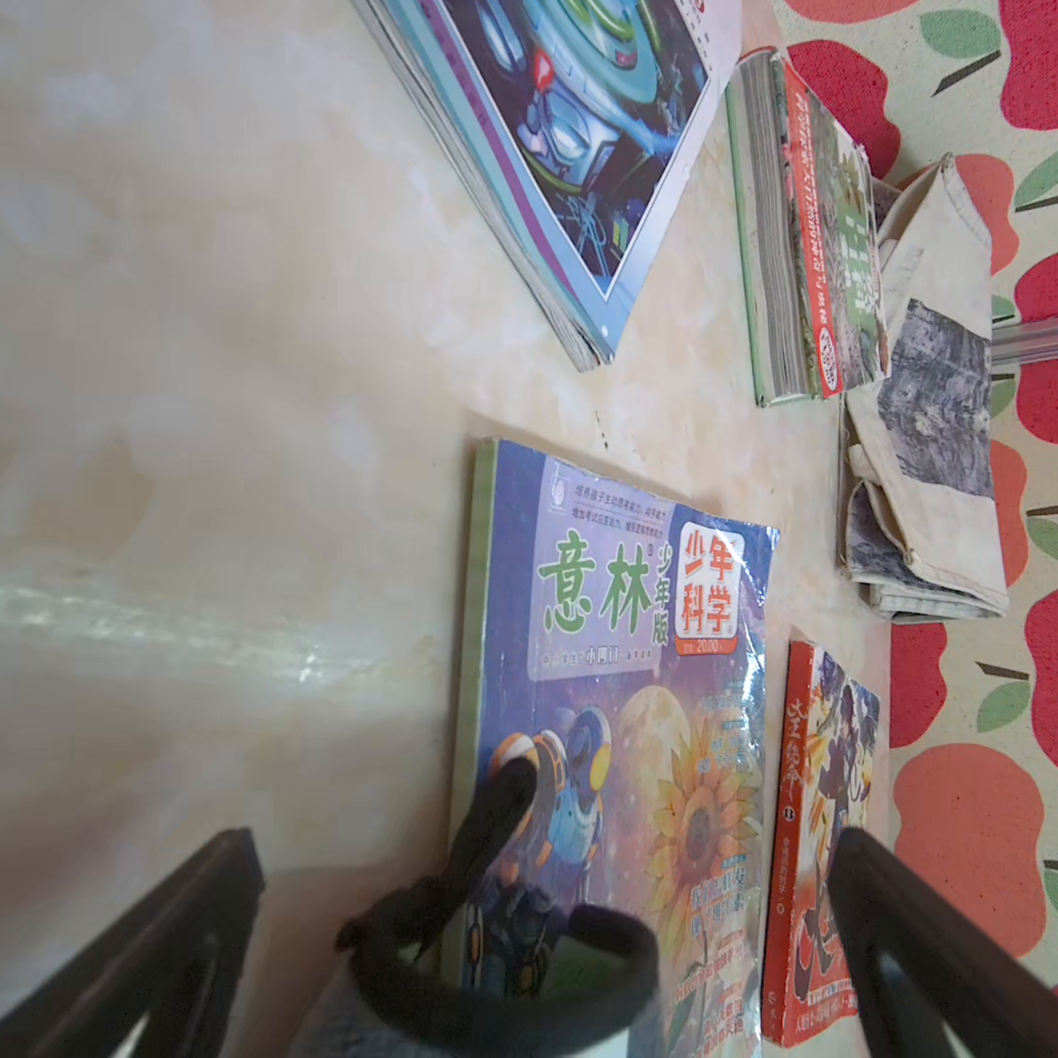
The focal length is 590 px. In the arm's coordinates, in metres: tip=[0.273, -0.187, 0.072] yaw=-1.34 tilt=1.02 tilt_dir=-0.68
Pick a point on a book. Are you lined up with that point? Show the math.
Book: pixel (616, 585)
Where the gripper would land, going straight down: (334, 775)
Offset right in the image ≈ 0.101 m
Offset up in the image ≈ 0.038 m
Image right, in the arm's axes = (cos(yaw), sin(yaw)) = (cos(-1.34), sin(-1.34)) = (0.229, -0.973)
Image up, in the arm's axes = (-sin(yaw), cos(yaw)) = (0.973, 0.229)
Move = offset right × image right + offset up × image up = 0.101 × (0.229, -0.973) + 0.038 × (0.973, 0.229) = (0.060, -0.090) m
Goal = tip + move = (0.273, -0.187) + (0.060, -0.090) = (0.333, -0.277) m
Length of the move = √(0.060² + (-0.090)²) = 0.108 m
Lined up (within 0.02 m)? 0.108 ≥ 0.02, so no
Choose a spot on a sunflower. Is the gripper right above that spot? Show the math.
Sunflower: pixel (704, 817)
Where the gripper would land, going straight down: (334, 775)
Offset right in the image ≈ 0.166 m
Offset up in the image ≈ -0.054 m
Image right, in the arm's axes = (cos(yaw), sin(yaw)) = (cos(-1.34), sin(-1.34)) = (0.229, -0.973)
Image up, in the arm's axes = (-sin(yaw), cos(yaw)) = (0.973, 0.229)
Move = offset right × image right + offset up × image up = 0.166 × (0.229, -0.973) + (-0.054) × (0.973, 0.229) = (-0.015, -0.174) m
Goal = tip + move = (0.273, -0.187) + (-0.015, -0.174) = (0.258, -0.361) m
Length of the move = √((-0.015)² + (-0.174)²) = 0.175 m
Lined up (within 0.02 m)? 0.175 ≥ 0.02, so no
